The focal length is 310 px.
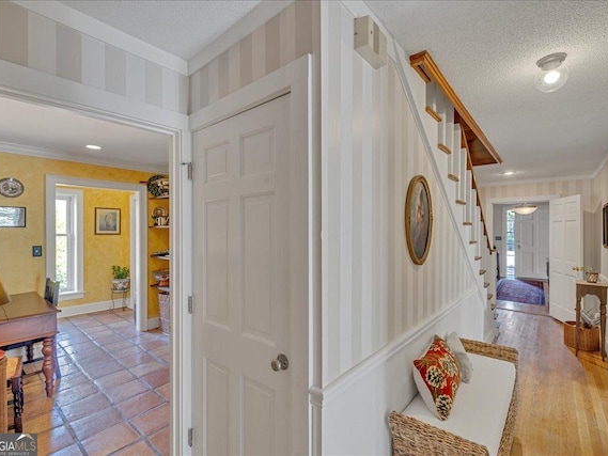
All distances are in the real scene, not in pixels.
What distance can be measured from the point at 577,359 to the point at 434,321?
9.19 feet

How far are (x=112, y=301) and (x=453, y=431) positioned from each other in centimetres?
589

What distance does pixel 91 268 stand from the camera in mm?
5442

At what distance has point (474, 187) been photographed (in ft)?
10.1

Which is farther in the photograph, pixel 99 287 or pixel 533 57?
pixel 99 287

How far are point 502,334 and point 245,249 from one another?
4.50 m

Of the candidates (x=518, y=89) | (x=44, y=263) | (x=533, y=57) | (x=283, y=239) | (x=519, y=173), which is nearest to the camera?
(x=283, y=239)

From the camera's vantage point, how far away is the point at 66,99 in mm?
1318

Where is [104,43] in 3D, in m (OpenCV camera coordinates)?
(-0.92, -0.85, 1.44)

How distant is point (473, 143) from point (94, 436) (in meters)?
4.11

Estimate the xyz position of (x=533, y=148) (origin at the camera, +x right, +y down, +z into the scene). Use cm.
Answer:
(266, -91, 352)

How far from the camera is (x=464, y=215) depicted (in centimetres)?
265

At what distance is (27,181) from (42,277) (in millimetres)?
1137

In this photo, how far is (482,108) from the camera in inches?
93.6

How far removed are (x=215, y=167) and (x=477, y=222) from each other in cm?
276

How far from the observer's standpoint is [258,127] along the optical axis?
138cm

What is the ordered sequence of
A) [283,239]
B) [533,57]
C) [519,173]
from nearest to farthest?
[283,239] < [533,57] < [519,173]

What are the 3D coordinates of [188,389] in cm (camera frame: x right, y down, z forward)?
(-65, 91, 176)

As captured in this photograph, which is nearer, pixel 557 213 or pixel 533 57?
pixel 533 57

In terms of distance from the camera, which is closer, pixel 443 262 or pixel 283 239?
pixel 283 239

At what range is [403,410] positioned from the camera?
166 centimetres

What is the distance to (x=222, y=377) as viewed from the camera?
159 cm

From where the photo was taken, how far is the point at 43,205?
149 inches
